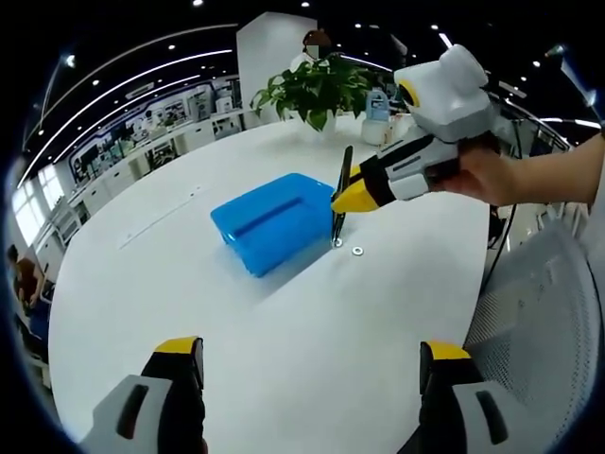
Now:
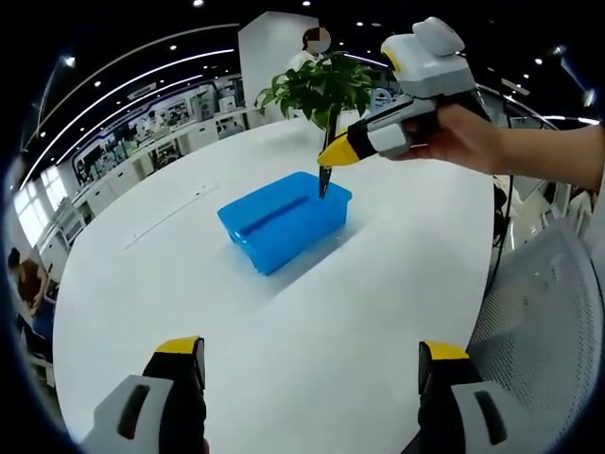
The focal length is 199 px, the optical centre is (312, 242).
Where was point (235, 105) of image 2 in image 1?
[232, 106]
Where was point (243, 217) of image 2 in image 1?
[236, 218]
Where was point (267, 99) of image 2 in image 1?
[262, 100]
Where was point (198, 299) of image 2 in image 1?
[190, 300]
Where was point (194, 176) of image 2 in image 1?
[189, 177]
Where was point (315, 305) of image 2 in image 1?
[307, 308]
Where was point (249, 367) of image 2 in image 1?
[240, 369]
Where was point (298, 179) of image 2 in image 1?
[291, 180]
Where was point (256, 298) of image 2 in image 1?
[248, 300]
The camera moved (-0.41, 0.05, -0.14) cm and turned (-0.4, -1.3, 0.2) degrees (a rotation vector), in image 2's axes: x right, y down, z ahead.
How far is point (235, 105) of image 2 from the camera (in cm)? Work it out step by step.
Match in image 1: (232, 106)
Lens distortion: too large to triangulate
Depth ≈ 223.8 cm
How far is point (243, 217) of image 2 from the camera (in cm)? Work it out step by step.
Match in image 1: (236, 218)
Lens distortion: small
Corrected for the turn = (236, 218) rotated by (0.4, 1.3, -0.2) degrees = (241, 217)
Disparity in x = 241 - 243 = -2 px, too small to triangulate
Depth ≈ 30.0 cm
